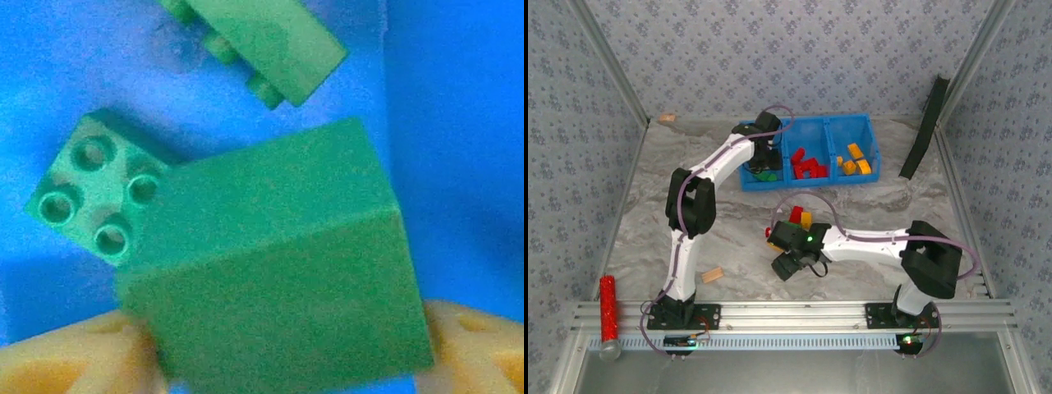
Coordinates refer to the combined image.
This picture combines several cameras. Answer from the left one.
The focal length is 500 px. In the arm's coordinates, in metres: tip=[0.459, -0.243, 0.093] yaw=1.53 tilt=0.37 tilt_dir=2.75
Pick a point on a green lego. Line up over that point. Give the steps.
Green lego: pixel (276, 262)
Where the gripper would land: (289, 329)
Offset right in the image ≈ -0.005 m
Offset up in the image ≈ 0.020 m
Image right, in the arm's axes = (cos(yaw), sin(yaw)) = (cos(1.53), sin(1.53)) = (0.041, 0.999)
Image up, in the arm's axes = (-sin(yaw), cos(yaw)) = (-0.999, 0.041)
Move = offset right × image right + offset up × image up = -0.005 × (0.041, 0.999) + 0.020 × (-0.999, 0.041) = (-0.020, -0.004) m
New position = tip + move = (0.459, -0.243) + (-0.020, -0.004) = (0.439, -0.247) m
Distance to move = √((-0.020)² + (-0.004)²) = 0.02040 m
Lined up to begin with (within 0.02 m)? 0.02040 ≥ 0.02, so no
